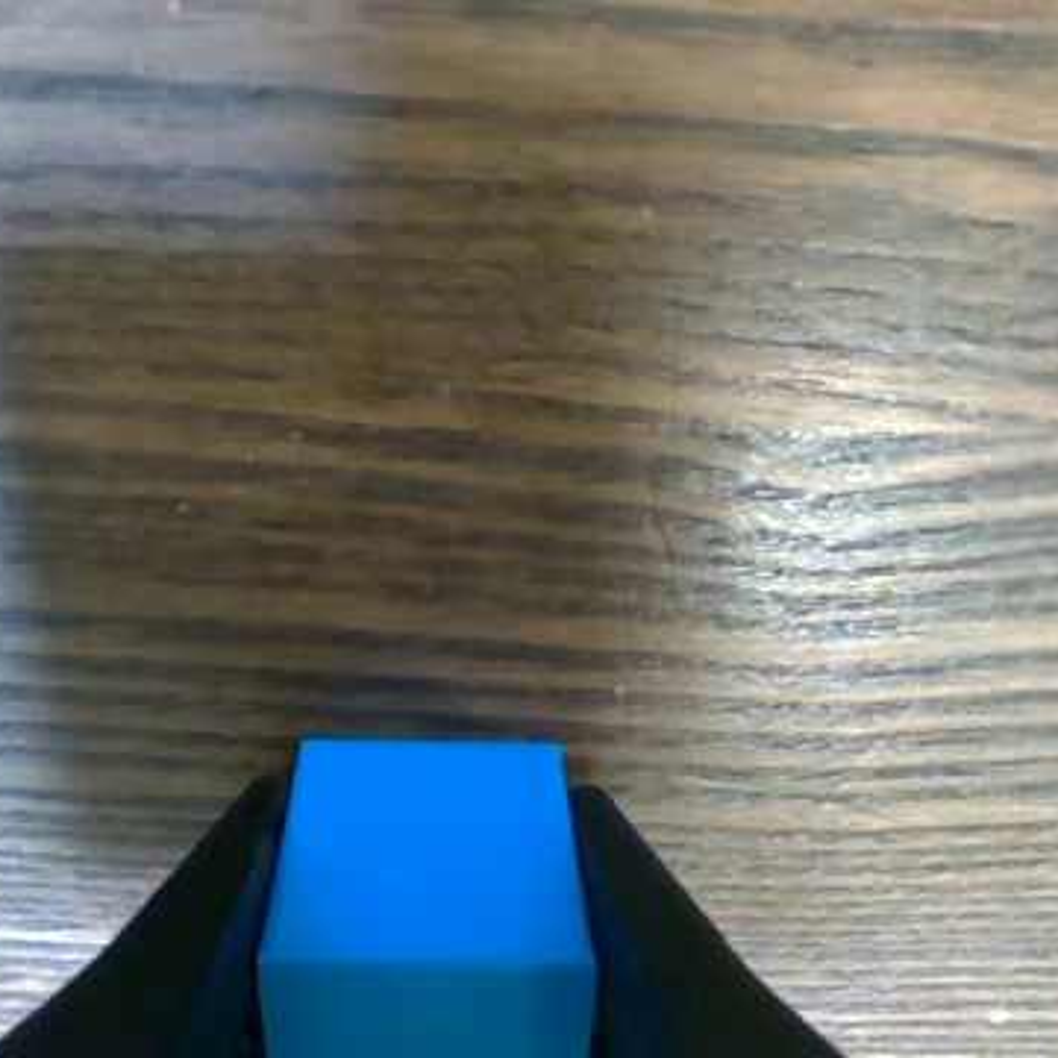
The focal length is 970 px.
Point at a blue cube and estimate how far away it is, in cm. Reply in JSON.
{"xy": [421, 956], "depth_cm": 7.0}
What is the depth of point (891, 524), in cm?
8.4
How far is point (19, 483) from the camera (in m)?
0.083
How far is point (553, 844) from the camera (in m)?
0.081
